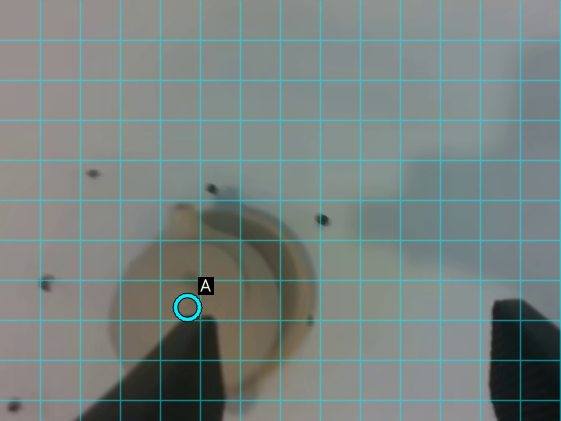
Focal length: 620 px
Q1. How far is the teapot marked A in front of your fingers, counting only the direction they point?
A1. approximately 16 cm

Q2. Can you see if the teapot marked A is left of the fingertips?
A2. yep

